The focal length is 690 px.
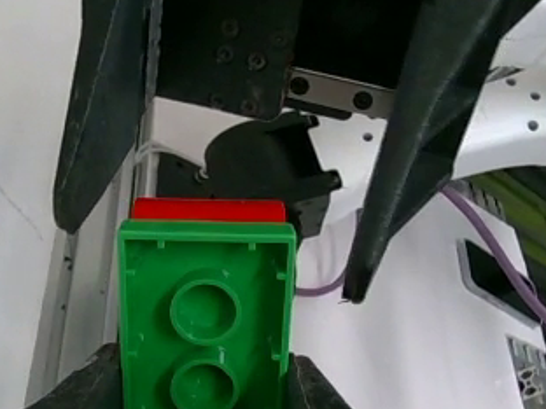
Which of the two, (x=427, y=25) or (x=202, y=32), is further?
(x=202, y=32)

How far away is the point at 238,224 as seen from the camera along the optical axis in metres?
0.13

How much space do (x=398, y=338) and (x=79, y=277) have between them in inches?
13.31

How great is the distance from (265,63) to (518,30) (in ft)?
0.64

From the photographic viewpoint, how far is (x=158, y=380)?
0.420 feet

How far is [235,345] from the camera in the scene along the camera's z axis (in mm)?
129

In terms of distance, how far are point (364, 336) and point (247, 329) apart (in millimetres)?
536

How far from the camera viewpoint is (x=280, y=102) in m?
0.22

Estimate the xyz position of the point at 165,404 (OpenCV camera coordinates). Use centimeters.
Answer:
(-2.1, 3.9, 12.9)

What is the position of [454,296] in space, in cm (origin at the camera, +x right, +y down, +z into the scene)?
(20.9, 10.7, 80.1)

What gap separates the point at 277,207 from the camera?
140 mm

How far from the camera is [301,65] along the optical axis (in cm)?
21.6

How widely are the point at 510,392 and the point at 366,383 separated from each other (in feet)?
0.81

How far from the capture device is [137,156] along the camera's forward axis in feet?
1.92

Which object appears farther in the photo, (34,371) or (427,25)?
(34,371)

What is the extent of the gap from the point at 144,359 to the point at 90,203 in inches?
2.04

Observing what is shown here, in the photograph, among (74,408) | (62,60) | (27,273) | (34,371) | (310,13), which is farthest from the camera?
(62,60)

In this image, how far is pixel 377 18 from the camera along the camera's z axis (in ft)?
0.68

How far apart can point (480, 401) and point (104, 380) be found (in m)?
0.68

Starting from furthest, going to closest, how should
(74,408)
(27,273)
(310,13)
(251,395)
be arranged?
1. (27,273)
2. (310,13)
3. (251,395)
4. (74,408)

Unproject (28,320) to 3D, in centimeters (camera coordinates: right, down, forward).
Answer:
(-15.6, 7.4, 42.7)

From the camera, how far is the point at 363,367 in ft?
2.04

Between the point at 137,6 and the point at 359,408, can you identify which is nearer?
the point at 137,6
